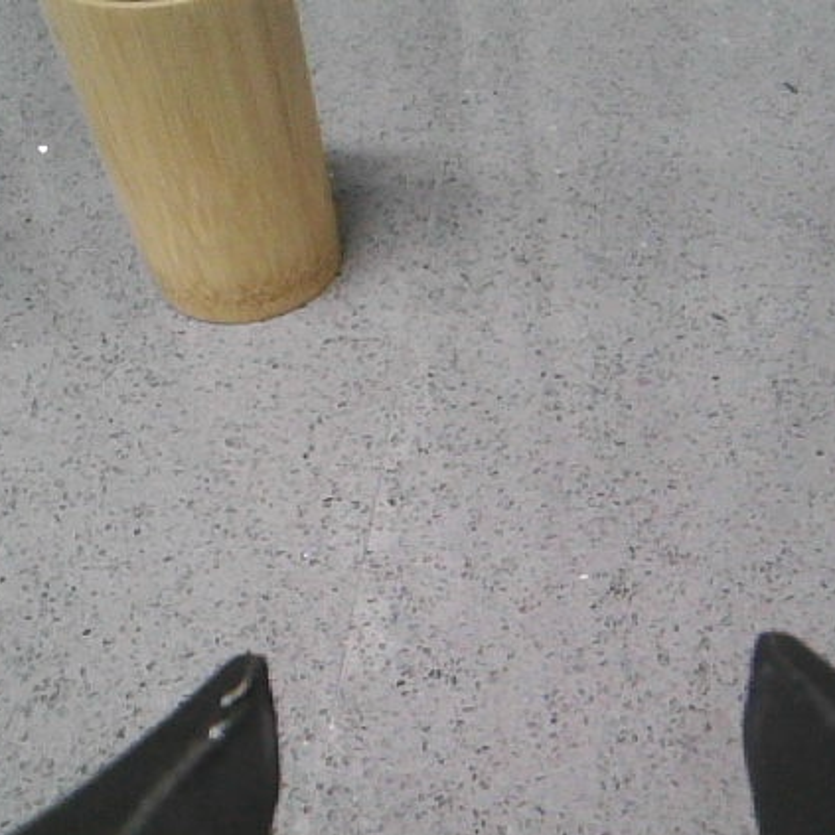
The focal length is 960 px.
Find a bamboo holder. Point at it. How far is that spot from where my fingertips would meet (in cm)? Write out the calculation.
Where the fingertips would meet: at (521, 715), depth ≈ 11.7 cm
Bamboo holder: at (196, 87), depth ≈ 30.4 cm
Ahead = object depth - fingertip depth = 30.4 - 11.7 = 18.7 cm
Right of the fingertips ≈ -10.0 cm
Down from the fingertips ≈ -14.6 cm
Total distance = √(ahead² + right² + down²) = √(18.7² + (-10.0)² + (-14.6)²) = 25.7 cm
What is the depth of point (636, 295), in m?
0.389
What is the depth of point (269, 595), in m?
0.304
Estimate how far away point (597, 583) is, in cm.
30.3
